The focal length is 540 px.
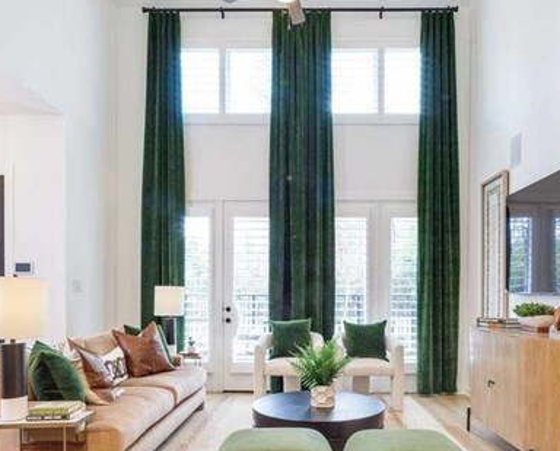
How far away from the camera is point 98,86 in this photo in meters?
6.22

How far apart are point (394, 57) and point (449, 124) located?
1.07 meters

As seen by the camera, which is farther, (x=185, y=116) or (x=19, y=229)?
(x=185, y=116)

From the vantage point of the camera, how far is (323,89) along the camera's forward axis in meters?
6.58

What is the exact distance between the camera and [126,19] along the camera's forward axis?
6.86 metres

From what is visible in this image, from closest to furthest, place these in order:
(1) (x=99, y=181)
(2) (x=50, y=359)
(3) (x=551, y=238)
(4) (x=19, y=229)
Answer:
(2) (x=50, y=359)
(3) (x=551, y=238)
(4) (x=19, y=229)
(1) (x=99, y=181)

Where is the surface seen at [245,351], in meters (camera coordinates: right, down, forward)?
(-0.41, 1.51, 6.44)

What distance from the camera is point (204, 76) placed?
6.82m

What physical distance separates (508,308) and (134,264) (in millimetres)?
4226

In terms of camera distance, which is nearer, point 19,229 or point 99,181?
point 19,229

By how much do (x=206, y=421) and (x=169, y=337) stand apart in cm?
135

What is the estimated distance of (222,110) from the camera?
6742mm

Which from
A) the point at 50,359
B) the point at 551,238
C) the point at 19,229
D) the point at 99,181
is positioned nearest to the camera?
the point at 50,359

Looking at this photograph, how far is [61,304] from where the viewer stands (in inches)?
204

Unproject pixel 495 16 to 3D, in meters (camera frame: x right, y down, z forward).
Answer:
(2.26, -2.17, 5.81)

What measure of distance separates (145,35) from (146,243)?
8.31ft

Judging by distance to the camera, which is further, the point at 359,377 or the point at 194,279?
the point at 194,279

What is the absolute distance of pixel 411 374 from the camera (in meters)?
6.28

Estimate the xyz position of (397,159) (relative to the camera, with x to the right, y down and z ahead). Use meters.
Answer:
(1.42, -0.78, 6.58)

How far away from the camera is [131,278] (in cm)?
657

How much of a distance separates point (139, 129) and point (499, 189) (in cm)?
422

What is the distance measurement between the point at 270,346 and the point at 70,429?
9.45ft

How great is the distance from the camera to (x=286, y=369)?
211 inches
